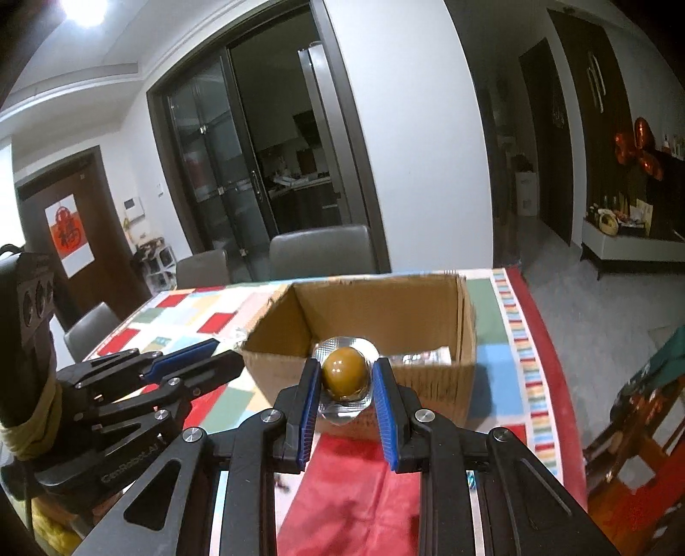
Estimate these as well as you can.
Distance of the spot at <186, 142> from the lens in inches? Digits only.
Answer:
58.9
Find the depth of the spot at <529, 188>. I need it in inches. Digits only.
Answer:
98.4
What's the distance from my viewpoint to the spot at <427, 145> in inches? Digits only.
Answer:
42.7
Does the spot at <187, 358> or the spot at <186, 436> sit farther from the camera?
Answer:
spot at <187, 358>
